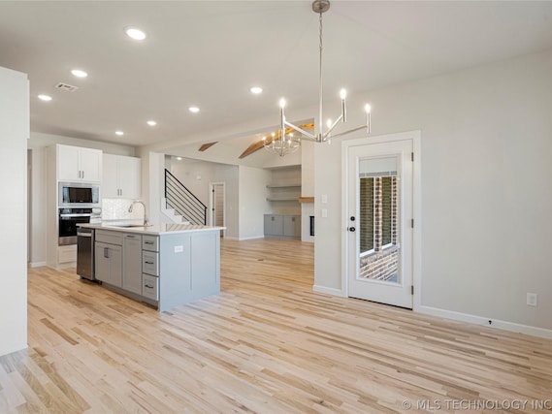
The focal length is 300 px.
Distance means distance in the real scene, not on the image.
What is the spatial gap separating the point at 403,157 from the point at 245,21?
2.26 meters

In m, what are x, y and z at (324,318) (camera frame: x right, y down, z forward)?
(0.53, 1.21, 3.25)

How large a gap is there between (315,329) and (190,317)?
136cm

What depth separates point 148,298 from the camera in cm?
356

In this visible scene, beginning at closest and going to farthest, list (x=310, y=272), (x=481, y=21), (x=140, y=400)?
(x=140, y=400) < (x=481, y=21) < (x=310, y=272)

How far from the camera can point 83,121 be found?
528 cm

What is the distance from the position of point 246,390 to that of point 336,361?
2.49ft

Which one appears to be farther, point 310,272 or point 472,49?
point 310,272

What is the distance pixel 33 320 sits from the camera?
3.16m

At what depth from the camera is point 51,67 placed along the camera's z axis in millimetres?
3170

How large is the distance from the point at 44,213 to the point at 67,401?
5.47m

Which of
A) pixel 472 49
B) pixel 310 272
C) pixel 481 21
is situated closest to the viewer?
pixel 481 21

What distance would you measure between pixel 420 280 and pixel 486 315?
26.5 inches

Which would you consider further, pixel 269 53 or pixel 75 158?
pixel 75 158

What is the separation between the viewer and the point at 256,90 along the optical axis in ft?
12.5

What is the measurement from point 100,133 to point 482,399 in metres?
7.06

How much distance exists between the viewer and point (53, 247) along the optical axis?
5817 millimetres

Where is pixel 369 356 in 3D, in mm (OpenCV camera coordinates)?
(757, 1213, 2431)

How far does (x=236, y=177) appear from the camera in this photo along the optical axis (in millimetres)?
10559

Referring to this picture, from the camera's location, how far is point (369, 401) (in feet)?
6.14

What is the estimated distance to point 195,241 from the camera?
3794mm

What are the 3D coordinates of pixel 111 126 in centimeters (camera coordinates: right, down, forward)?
(-308, -150, 563)

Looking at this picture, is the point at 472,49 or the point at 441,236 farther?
the point at 441,236
